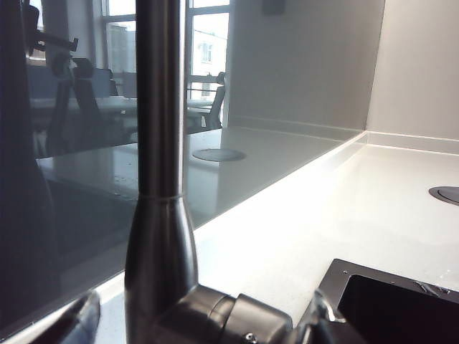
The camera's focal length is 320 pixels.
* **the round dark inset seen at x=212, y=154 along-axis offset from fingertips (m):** 0.26
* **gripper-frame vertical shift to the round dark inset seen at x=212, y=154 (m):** 0.08 down
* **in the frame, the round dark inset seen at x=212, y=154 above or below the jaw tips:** above
